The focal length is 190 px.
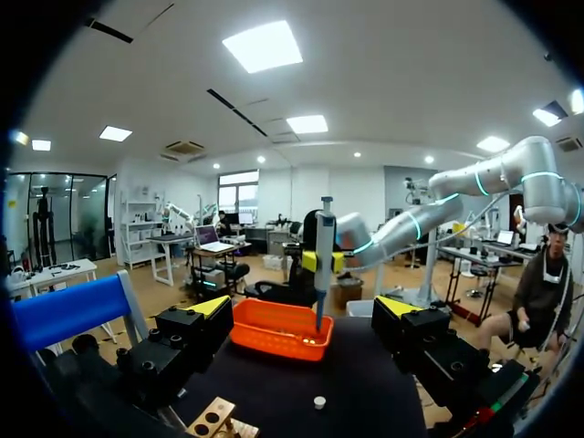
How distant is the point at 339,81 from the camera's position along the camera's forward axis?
67.64 inches

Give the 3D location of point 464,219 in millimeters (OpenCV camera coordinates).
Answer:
(4880, -266, 4306)

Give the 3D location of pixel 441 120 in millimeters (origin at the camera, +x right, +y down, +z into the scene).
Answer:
(2179, -1678, 2085)

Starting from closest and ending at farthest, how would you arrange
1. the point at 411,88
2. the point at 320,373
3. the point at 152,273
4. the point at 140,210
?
the point at 320,373 < the point at 411,88 < the point at 152,273 < the point at 140,210

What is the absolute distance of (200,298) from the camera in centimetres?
212.7

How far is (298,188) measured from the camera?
17.454 ft

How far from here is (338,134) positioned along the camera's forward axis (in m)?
3.33

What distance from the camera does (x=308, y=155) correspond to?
442.3 centimetres

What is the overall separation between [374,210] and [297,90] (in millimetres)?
3872

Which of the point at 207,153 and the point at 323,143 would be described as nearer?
the point at 323,143

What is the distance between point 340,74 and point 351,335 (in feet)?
7.47

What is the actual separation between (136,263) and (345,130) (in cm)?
520.1

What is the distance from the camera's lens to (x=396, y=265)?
3.98 metres

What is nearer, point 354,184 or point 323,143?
point 323,143

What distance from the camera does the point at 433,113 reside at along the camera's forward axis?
1.97 meters

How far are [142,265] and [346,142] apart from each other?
5.11m

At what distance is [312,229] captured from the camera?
0.39m

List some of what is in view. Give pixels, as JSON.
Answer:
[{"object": "stopper", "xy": [319, 401]}]
